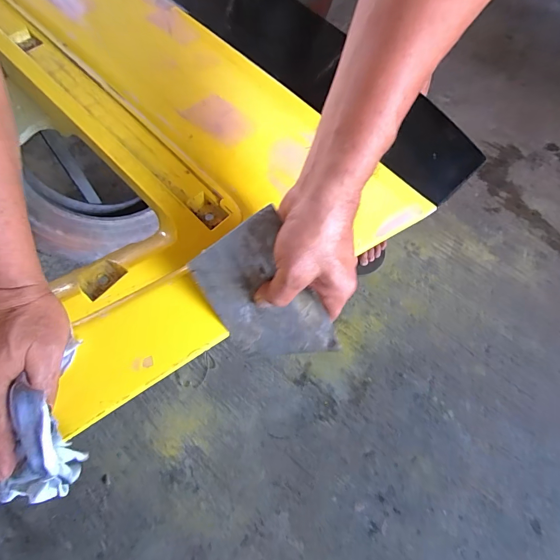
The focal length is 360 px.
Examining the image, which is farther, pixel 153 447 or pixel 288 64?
pixel 153 447

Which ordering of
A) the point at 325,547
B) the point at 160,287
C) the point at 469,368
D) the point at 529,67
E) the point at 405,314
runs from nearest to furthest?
the point at 160,287, the point at 325,547, the point at 469,368, the point at 405,314, the point at 529,67

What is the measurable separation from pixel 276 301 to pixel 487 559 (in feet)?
2.45

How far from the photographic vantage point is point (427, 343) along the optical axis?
831mm

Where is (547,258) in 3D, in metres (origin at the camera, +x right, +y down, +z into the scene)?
(0.652, -0.053, 0.868)

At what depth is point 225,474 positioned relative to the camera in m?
0.79

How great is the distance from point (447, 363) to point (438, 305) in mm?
137

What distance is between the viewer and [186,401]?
88.7 centimetres

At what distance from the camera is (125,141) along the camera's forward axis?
16.14 inches

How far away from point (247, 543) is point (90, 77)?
0.87 metres

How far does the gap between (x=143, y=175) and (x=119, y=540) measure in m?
0.83

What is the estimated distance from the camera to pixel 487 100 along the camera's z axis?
47.02 inches

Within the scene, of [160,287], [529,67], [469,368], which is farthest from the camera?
[529,67]

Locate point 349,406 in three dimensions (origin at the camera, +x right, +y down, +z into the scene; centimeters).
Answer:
(15.7, 28.5, 80.7)

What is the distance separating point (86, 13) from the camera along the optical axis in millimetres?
481

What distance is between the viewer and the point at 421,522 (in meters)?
0.71

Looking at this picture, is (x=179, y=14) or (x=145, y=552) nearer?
(x=179, y=14)

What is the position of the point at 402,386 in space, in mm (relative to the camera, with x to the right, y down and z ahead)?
(271, 237, 794)

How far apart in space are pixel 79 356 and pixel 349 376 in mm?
628

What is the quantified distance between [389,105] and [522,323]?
2.559 feet

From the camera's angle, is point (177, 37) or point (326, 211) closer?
point (326, 211)

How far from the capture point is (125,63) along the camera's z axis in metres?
0.45

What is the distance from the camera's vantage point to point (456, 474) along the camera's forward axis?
728 millimetres
